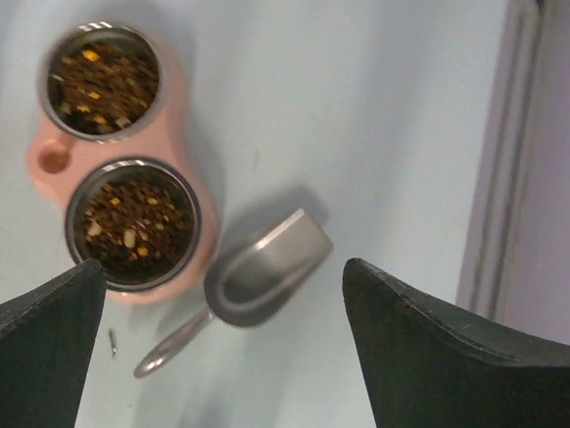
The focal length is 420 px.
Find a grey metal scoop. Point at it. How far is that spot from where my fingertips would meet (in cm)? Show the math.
Where the fingertips would meet: at (221, 266), depth: about 14.9 cm
Grey metal scoop: at (256, 275), depth: about 42.5 cm
Ahead = object depth - fingertip depth = 42.5 - 14.9 = 27.6 cm
Right of the fingertips: about 3.3 cm
Down from the fingertips: about 4.3 cm
Straight-line distance = sqrt(ahead^2 + right^2 + down^2) = sqrt(27.6^2 + 3.3^2 + 4.3^2) = 28.1 cm
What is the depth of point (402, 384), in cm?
9.9
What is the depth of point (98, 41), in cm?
45.2
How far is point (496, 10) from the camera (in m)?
0.500
